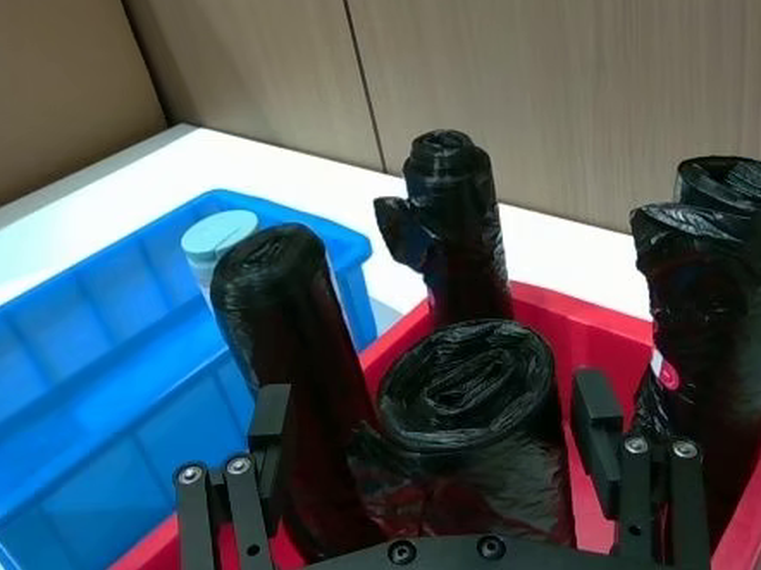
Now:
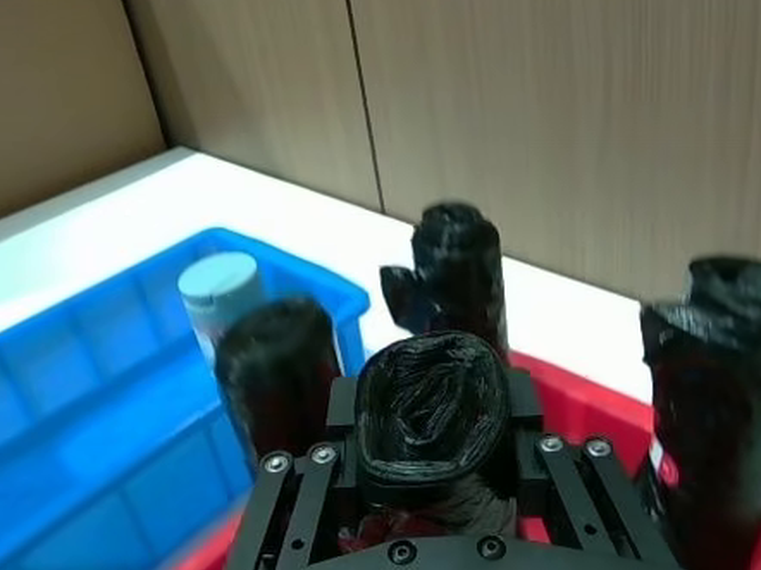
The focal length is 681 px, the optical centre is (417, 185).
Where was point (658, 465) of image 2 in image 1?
[659, 373]
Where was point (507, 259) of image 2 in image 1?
[507, 206]
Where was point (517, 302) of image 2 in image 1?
[518, 239]
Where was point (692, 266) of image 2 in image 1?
[681, 166]
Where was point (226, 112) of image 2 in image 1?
[224, 84]
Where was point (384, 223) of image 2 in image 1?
[387, 179]
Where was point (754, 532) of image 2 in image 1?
[755, 432]
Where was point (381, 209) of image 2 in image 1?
[383, 168]
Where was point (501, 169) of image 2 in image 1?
[498, 115]
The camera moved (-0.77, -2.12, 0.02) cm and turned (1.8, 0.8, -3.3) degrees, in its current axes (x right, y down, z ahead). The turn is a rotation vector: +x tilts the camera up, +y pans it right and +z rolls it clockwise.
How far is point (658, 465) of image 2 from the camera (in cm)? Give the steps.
Same point in image 1: (659, 373)
Lens distortion: small
Corrected for the turn = (659, 373) rotated by (-1.8, -0.8, 3.3) degrees = (639, 409)
Parallax in y = 409 - 465 = -56 px
Pixels from centre = 409 - 185 = 224 px
Depth = (focal length · move down - pixels from centre · move ahead) / parallax = (681 · (-2.12) - 224 · 0.02) / (-56) = (-1443.72 - 4.48) / (-56) = -1448.2 / (-56) = 25.9 cm
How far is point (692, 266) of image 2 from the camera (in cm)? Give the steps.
Same point in image 1: (681, 166)
Lens distortion: small
Corrected for the turn = (681, 166) rotated by (-1.8, -0.8, 3.3) degrees = (670, 202)
Parallax in y = 202 - 266 = -64 px
Pixels from centre = 202 - 185 = 17 px
Depth = (focal length · move down - pixels from centre · move ahead) / parallax = (681 · (-2.12) - 17 · 0.02) / (-64) = (-1443.72 - 0.34) / (-64) = -1444.06 / (-64) = 22.6 cm
